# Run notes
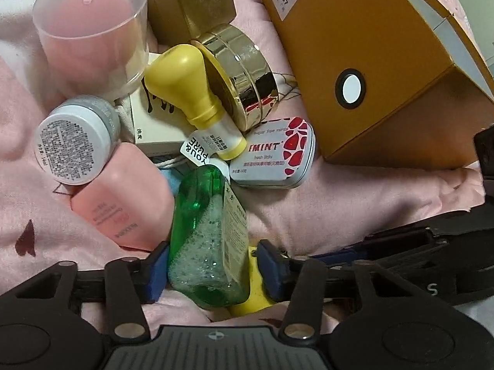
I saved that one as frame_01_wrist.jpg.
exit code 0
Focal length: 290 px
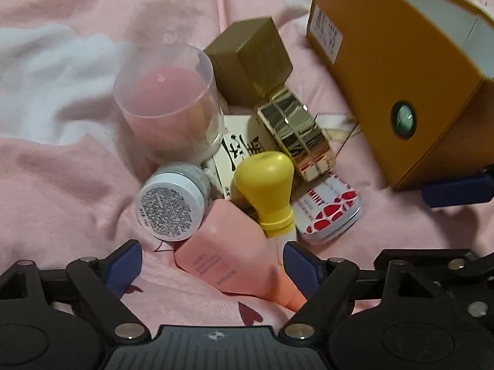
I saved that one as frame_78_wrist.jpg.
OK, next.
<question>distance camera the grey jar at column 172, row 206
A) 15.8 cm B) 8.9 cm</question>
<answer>A) 15.8 cm</answer>
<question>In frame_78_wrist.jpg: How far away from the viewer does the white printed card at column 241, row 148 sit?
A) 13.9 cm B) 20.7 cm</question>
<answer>B) 20.7 cm</answer>
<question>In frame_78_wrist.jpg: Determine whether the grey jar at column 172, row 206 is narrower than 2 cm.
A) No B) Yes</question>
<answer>A) No</answer>
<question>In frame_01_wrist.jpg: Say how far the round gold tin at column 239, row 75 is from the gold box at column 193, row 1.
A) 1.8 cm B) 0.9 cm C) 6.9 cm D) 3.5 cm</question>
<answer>C) 6.9 cm</answer>
